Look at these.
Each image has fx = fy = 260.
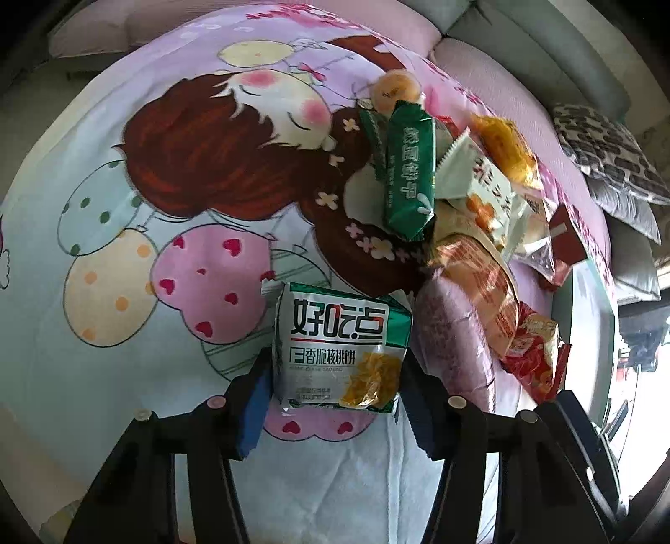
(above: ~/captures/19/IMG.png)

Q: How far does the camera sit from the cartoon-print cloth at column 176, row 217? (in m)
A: 0.11 metres
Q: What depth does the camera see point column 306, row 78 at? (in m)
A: 0.15 metres
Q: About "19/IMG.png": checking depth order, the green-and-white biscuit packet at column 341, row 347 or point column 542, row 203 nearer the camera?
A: the green-and-white biscuit packet at column 341, row 347
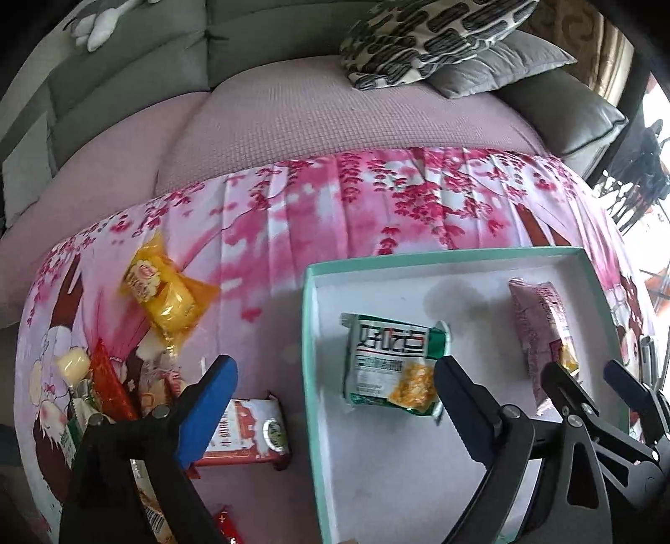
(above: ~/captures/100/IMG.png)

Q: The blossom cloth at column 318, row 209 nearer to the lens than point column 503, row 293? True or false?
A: false
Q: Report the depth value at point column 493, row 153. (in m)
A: 0.28 metres
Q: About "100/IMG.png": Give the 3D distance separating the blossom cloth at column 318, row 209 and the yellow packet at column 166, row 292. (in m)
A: 0.15 metres
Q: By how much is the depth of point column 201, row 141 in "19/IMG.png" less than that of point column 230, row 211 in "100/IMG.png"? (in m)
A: 0.12 metres
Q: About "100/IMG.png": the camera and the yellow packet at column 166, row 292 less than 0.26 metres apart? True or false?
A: true
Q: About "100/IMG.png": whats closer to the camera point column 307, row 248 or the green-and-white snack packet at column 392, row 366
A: the green-and-white snack packet at column 392, row 366
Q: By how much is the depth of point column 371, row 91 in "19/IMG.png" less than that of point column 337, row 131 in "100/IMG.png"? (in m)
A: 0.12 metres
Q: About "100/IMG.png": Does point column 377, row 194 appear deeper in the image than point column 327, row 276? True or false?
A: true
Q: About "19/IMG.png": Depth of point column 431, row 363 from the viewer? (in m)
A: 0.12 metres
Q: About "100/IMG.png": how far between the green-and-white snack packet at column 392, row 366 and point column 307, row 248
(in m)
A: 0.12 metres
